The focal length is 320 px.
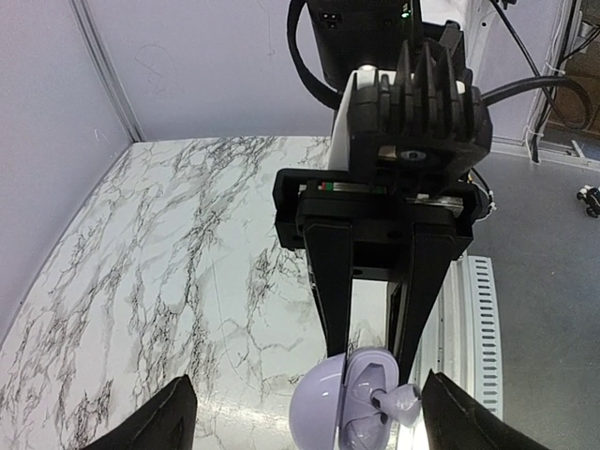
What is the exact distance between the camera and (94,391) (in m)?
0.347

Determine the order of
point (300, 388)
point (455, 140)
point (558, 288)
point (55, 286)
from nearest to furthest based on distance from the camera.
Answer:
point (455, 140)
point (300, 388)
point (558, 288)
point (55, 286)

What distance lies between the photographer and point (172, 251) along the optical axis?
497mm

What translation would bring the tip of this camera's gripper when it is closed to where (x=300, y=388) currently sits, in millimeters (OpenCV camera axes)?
(-3, 1, 7)

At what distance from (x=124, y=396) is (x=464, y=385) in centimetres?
44.0

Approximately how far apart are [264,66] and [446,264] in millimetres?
618

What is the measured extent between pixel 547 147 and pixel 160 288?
33.10 inches

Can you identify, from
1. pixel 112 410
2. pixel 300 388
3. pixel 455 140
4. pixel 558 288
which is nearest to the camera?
pixel 455 140

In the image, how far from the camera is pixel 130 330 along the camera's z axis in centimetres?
40.9

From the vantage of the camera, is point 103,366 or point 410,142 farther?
point 103,366

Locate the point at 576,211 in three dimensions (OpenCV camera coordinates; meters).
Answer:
(0.512, -0.038, 0.448)

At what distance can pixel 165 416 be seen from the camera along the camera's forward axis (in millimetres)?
71

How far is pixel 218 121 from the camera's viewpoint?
733 mm

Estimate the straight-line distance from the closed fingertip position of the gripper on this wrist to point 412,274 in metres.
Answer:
0.063

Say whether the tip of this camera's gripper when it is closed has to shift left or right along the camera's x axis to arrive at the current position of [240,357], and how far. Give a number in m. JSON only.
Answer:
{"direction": "left", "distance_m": 0.083}

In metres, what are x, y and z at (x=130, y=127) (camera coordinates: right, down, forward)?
(-0.493, -0.294, 0.766)

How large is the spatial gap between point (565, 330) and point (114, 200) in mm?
862

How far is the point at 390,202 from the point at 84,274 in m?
0.577

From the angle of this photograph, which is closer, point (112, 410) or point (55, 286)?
point (112, 410)

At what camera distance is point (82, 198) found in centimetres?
63.7

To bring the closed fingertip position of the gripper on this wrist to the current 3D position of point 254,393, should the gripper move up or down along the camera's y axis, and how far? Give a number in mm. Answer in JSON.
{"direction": "down", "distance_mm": 140}

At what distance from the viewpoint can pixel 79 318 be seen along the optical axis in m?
0.428

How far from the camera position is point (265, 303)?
1.374 feet

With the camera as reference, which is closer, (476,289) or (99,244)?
(476,289)

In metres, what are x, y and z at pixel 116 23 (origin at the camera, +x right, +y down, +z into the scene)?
(-0.448, -0.491, 0.545)

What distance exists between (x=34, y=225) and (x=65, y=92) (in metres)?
0.313

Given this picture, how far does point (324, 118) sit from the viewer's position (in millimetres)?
675
